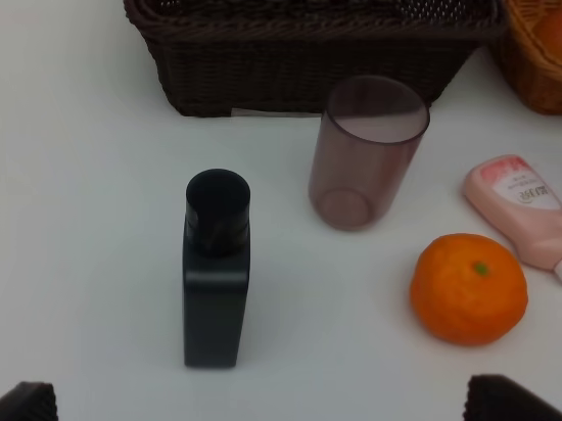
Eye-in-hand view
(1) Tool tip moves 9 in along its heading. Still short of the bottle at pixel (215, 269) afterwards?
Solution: no
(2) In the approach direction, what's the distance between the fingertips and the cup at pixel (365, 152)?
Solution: ~0.278 m
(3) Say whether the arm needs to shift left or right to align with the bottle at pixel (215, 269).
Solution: left
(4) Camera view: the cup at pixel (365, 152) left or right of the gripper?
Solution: right
